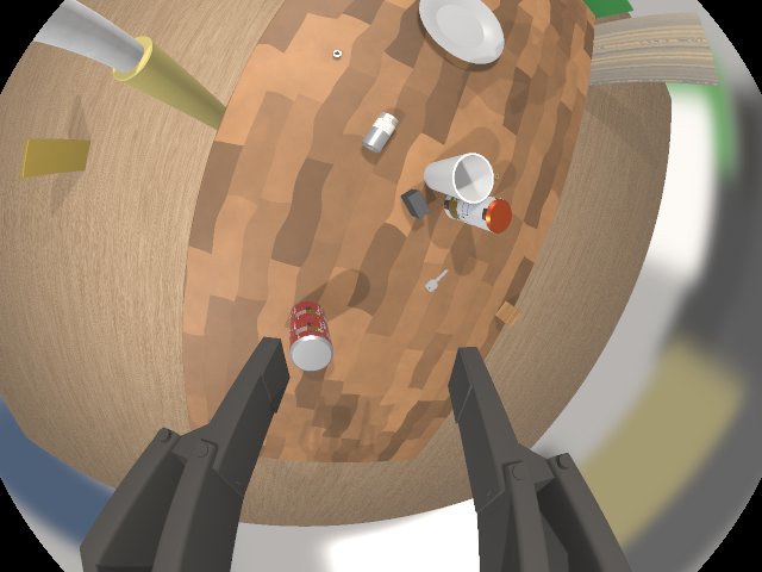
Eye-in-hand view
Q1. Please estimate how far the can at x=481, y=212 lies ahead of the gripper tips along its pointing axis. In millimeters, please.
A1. Approximately 296 mm.

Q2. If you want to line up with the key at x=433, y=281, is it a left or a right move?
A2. Right.

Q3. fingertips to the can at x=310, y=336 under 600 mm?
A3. Yes.

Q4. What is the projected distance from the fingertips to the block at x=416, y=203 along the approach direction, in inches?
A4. Approximately 13.8 in.

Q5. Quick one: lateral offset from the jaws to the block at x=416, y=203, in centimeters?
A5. Right by 5.3 cm.

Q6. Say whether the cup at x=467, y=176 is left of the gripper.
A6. No.

